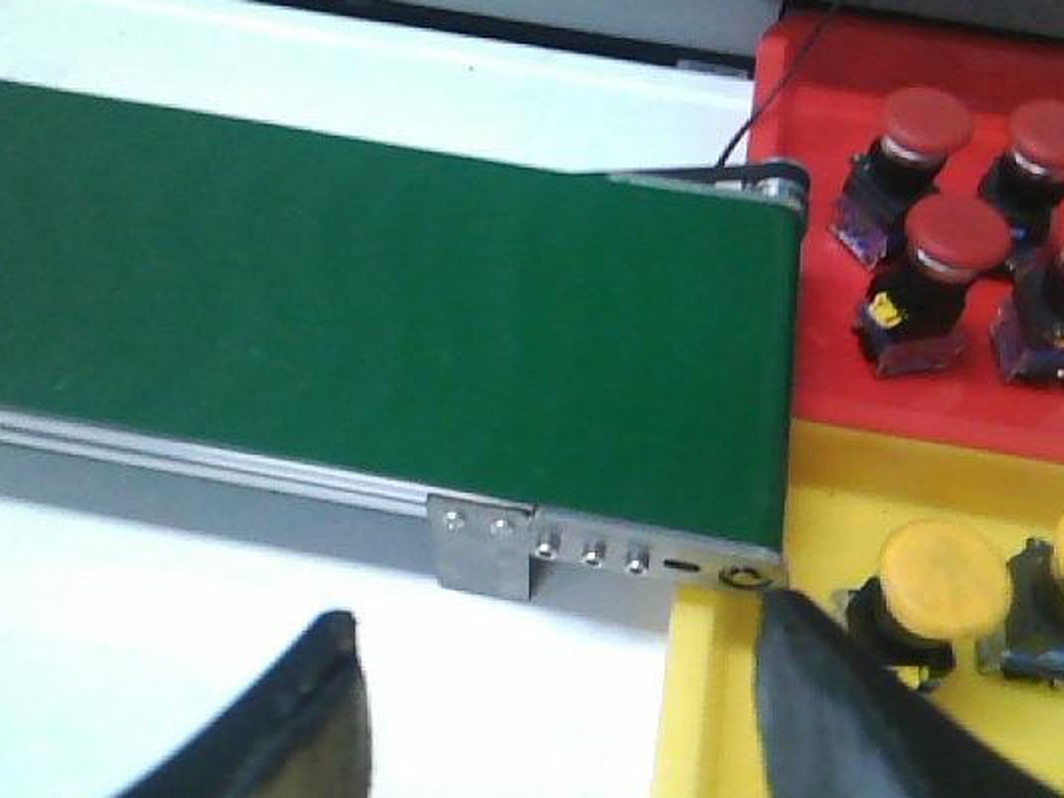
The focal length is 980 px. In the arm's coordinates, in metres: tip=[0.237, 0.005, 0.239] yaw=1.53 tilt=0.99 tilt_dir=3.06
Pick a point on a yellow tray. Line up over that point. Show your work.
Yellow tray: at (717, 791)
Where the gripper would land: below the picture
Offset right in the picture ≈ 0.059 m
Offset up in the picture ≈ 0.046 m
Picture right, in the arm's axes = (cos(yaw), sin(yaw)) = (cos(1.53), sin(1.53)) = (0.041, 0.999)
Picture up, in the arm's axes = (-sin(yaw), cos(yaw)) = (-0.999, 0.041)
Move = offset right × picture right + offset up × picture up = 0.059 × (0.041, 0.999) + 0.046 × (-0.999, 0.041) = (-0.044, 0.061) m
Goal = tip + move = (0.237, 0.005) + (-0.044, 0.061) = (0.193, 0.066) m
Length of the move = √((-0.044)² + 0.061²) = 0.075 m
Lined up before moving (within 0.02 m)? 0.075 ≥ 0.02, so no
